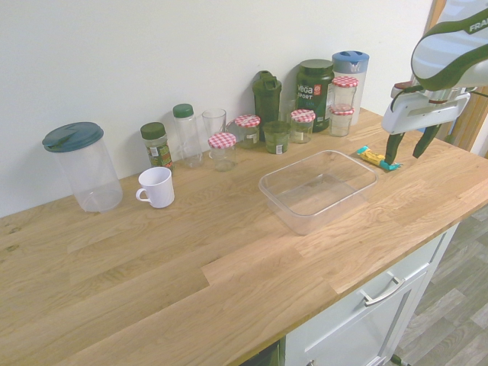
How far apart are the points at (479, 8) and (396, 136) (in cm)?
25.1
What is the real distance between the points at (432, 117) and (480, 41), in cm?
26.5
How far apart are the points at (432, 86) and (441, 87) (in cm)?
1.2
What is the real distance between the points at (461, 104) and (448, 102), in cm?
3.9
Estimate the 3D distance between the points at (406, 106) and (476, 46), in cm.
19.2
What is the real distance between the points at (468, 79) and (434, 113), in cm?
18.9
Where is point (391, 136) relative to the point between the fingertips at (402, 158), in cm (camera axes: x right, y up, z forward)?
-5.6, 4.5, -5.8
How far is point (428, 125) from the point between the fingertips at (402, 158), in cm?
10.2
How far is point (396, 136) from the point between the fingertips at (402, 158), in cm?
10.2
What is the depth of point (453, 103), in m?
0.64
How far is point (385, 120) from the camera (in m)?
0.62
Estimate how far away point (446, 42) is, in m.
0.43
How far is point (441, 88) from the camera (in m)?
0.47
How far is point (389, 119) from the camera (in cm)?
61.4
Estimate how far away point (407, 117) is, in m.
0.61
